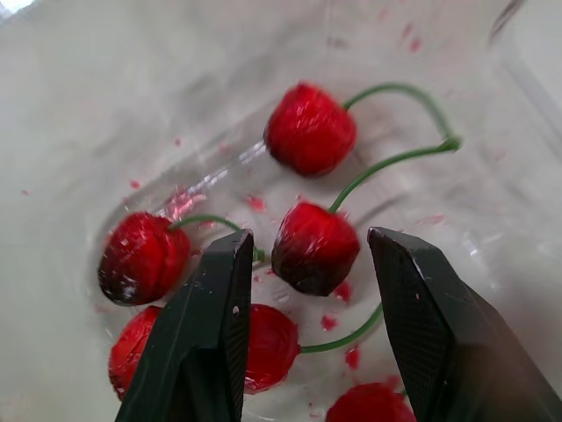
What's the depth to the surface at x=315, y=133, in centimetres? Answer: roughly 10.2 cm
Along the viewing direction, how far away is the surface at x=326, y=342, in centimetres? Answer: roughly 11.4 cm
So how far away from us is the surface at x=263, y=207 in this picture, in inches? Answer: roughly 4.7 in
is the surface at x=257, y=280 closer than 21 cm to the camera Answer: yes
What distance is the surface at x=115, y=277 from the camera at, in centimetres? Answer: roughly 10.9 cm
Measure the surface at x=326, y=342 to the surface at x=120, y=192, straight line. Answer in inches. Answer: roughly 3.5 in
